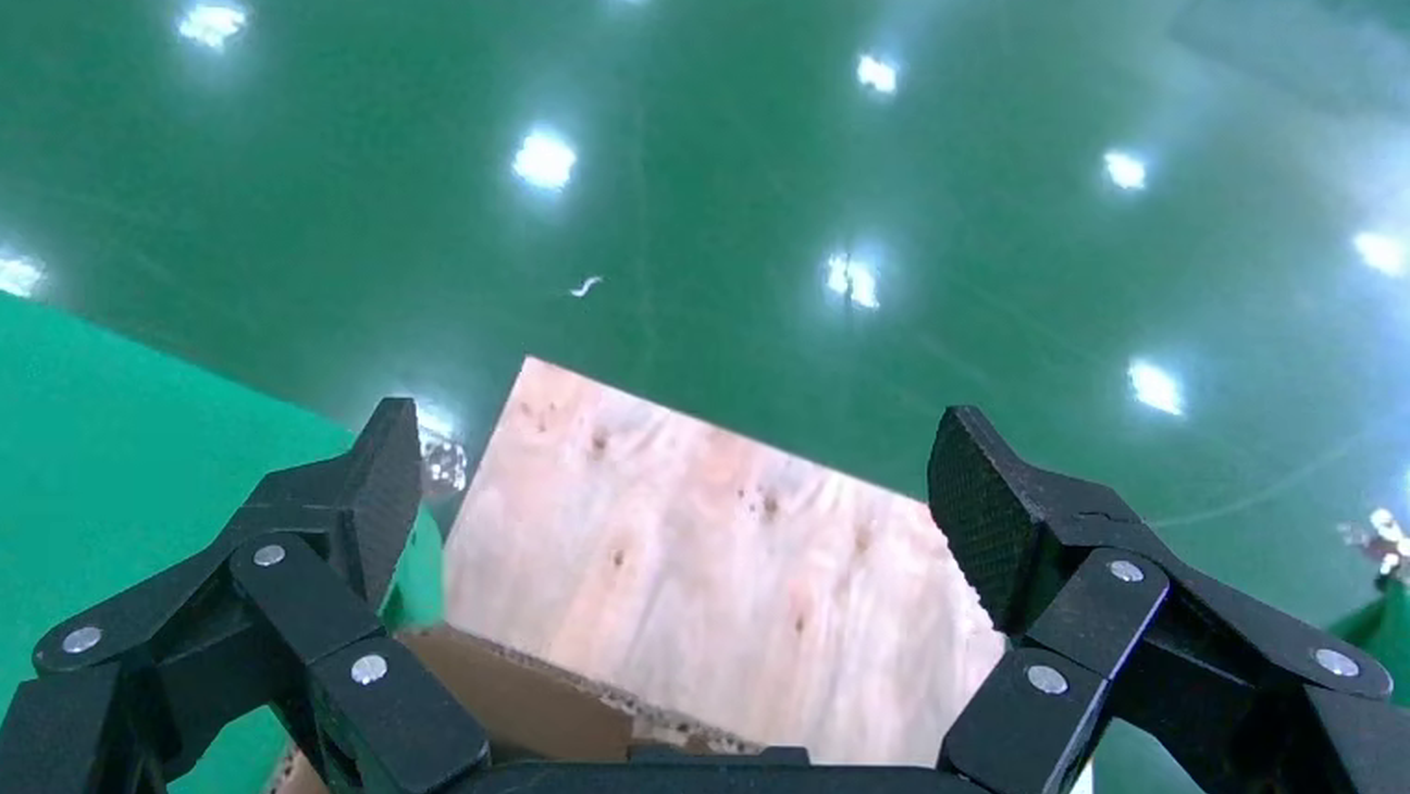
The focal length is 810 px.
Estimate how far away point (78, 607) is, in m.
0.48
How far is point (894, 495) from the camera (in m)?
0.63
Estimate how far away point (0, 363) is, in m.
0.54
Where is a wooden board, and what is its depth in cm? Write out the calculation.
Position in the image: (720, 576)
Edge pixels: (682, 712), (779, 451)
Apparent span = sqrt((779 - 682)**2 + (712 - 451)**2) = 278 px
Actual span ~ 20.5 cm
Distance from the camera = focal length * actual span / apparent span = 810 * 20.5 / 278 = 59.7 cm
